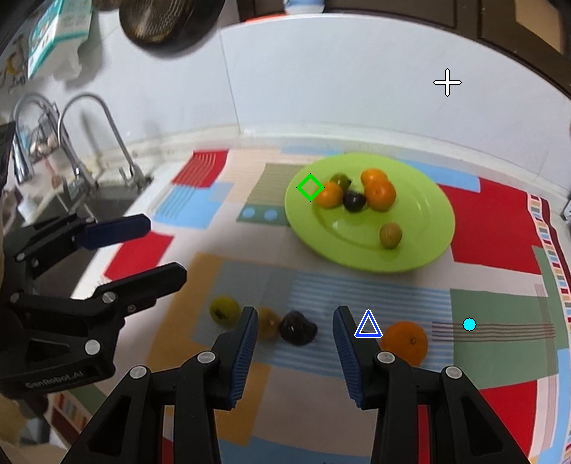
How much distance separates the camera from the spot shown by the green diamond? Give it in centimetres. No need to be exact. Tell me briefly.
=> It's 31cm away.
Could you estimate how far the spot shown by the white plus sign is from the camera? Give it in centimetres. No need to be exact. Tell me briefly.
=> Its depth is about 23cm.
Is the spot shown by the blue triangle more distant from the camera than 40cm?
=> No
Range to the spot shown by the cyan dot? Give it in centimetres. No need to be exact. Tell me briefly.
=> The camera is 17cm from the spot shown by the cyan dot.
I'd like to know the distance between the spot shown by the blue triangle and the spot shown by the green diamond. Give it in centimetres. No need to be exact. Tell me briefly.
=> They're about 19cm apart.
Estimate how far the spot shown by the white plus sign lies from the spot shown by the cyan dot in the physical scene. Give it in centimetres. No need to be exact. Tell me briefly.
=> It comes to 32cm.
